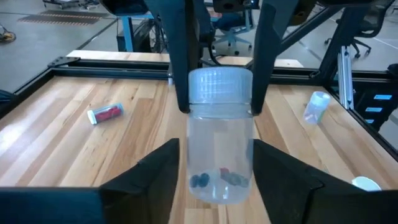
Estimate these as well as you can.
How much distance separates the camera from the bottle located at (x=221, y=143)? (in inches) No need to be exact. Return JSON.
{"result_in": 4}
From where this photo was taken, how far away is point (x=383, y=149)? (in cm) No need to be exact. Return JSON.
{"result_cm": 36}
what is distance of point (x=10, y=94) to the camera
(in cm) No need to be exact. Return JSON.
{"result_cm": 41}
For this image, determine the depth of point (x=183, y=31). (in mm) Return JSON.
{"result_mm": 101}
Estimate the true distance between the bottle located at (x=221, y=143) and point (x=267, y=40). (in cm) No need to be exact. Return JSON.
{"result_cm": 6}
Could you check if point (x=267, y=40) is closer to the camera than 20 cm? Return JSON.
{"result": true}
